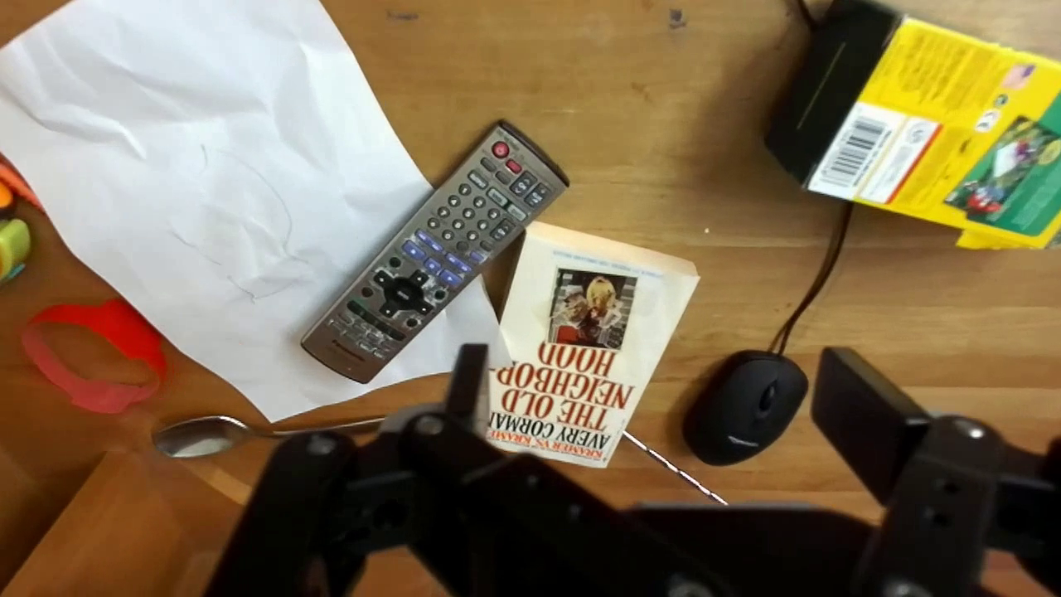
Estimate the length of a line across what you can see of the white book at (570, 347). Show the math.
Actual size ≈ 10.5 cm
Opposite edges: (500, 325), (653, 373)
Apparent size = √((653 - 500)² + (373 - 325)²) = 160 px
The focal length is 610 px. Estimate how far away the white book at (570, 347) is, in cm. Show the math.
Depth = focal length · actual size / apparent size = 610 · 10.5 / 160 = 40.0 cm
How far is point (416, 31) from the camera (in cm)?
29.5
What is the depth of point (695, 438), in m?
0.44
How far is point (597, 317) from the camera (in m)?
0.37
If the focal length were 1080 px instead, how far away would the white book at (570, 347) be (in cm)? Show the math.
Depth = focal length · actual size / apparent size = 1080 · 10.5 / 160 = 70.9 cm
